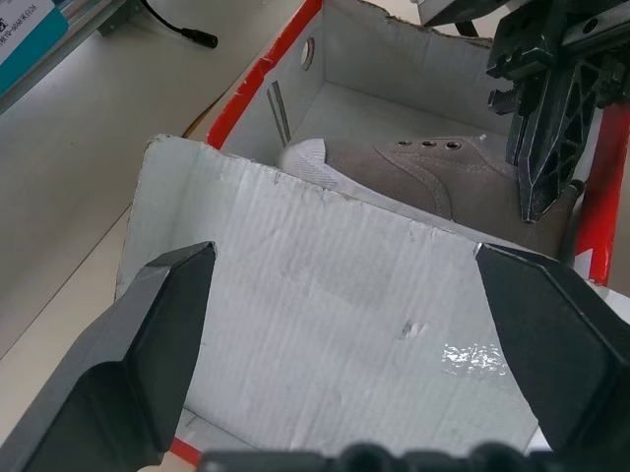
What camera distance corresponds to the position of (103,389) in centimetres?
6.0

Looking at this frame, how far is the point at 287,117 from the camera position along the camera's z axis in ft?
0.910

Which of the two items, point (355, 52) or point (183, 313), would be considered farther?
point (355, 52)

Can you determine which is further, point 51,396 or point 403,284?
point 403,284

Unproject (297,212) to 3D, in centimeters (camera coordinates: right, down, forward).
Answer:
(-0.7, -1.0, 16.2)

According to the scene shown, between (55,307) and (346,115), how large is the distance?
247 millimetres

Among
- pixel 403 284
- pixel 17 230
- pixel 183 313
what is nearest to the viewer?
pixel 183 313

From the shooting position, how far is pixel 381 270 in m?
0.156

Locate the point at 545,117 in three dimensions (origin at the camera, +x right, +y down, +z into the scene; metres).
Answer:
(0.099, -0.052, 0.166)

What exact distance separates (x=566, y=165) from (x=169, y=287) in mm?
169

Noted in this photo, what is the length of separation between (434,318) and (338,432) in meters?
0.072

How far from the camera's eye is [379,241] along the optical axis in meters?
0.153

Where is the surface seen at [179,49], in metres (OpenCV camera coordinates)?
(-0.120, -0.168, 0.346)

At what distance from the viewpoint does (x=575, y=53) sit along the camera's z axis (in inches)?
6.11

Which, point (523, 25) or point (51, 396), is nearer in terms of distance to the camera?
point (51, 396)

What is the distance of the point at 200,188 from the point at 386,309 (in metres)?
0.096

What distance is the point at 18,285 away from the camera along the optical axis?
266 mm

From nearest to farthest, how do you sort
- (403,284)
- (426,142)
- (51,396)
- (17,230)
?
(51,396)
(403,284)
(426,142)
(17,230)

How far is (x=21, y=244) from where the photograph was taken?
0.278 meters

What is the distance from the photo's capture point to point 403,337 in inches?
6.25

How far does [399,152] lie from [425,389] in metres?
0.122

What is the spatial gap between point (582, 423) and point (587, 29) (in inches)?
6.15

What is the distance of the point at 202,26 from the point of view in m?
0.355
